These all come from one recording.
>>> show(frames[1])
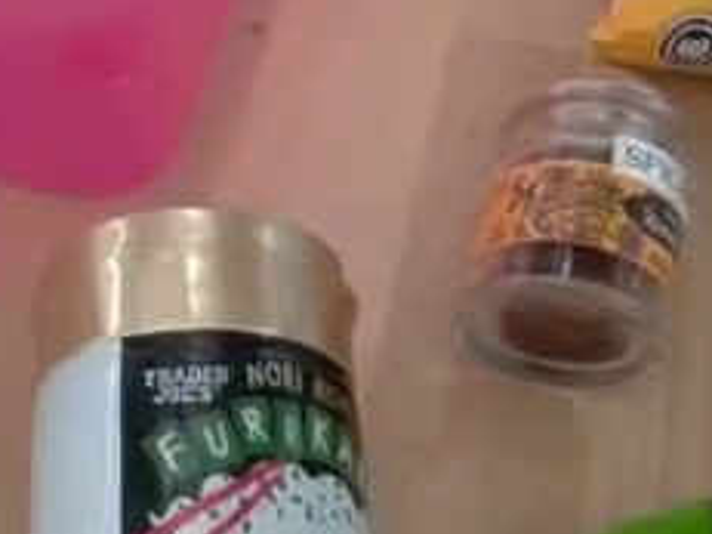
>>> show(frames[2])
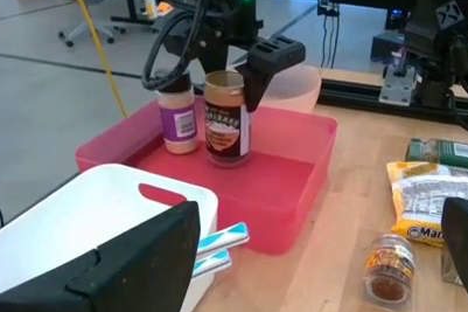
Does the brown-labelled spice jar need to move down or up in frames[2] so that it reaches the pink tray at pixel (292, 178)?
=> down
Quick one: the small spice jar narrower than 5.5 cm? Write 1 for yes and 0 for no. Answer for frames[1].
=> 1
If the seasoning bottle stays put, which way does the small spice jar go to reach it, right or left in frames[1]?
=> left
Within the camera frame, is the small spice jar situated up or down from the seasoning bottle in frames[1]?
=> up
